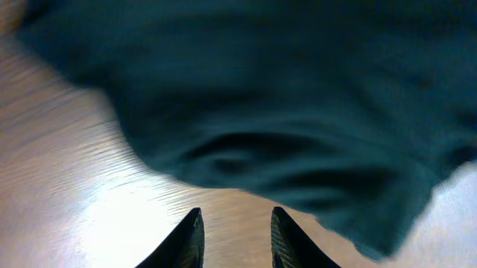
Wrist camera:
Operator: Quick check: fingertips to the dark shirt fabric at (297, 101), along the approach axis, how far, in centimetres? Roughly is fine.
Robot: approximately 5 centimetres
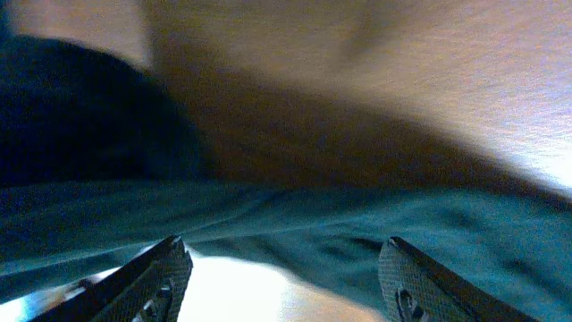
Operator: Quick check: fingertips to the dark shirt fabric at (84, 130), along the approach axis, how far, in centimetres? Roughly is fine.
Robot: approximately 14 centimetres
